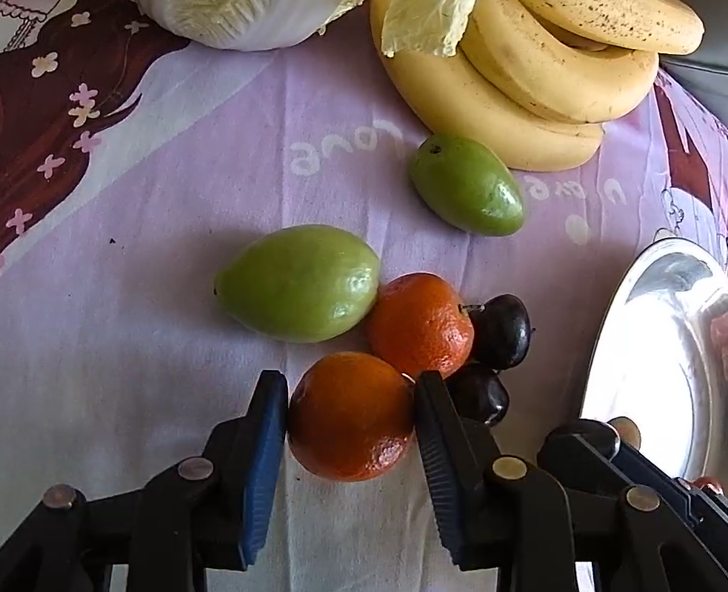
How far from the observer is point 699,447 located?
0.254 meters

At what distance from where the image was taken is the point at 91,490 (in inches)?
4.96

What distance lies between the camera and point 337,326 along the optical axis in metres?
0.149

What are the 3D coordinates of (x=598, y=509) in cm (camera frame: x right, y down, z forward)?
(4.6, 4.3, 7.4)

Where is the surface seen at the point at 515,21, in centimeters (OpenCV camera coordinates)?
(6.5, -11.3, 15.7)

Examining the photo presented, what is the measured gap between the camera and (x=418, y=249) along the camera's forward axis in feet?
0.633

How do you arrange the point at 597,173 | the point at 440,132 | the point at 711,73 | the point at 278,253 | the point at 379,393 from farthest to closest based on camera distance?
1. the point at 711,73
2. the point at 597,173
3. the point at 440,132
4. the point at 278,253
5. the point at 379,393

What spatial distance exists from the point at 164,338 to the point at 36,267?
0.055 meters

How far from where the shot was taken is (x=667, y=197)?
287 mm

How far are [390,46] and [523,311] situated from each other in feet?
0.376

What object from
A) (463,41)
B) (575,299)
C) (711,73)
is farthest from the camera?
(711,73)

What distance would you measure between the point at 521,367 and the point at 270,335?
0.118 m

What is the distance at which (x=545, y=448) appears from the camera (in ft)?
0.447

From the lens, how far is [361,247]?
151 millimetres

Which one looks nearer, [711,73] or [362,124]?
[362,124]

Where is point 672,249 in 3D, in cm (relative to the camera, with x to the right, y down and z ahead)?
(17.7, -2.4, 21.7)

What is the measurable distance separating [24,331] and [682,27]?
335 mm

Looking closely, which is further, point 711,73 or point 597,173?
point 711,73

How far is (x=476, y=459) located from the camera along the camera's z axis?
89mm

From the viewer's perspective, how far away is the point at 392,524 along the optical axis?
0.539 ft

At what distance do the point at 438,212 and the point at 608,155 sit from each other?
6.38 inches

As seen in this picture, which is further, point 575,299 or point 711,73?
point 711,73

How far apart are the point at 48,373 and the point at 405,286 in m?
0.131
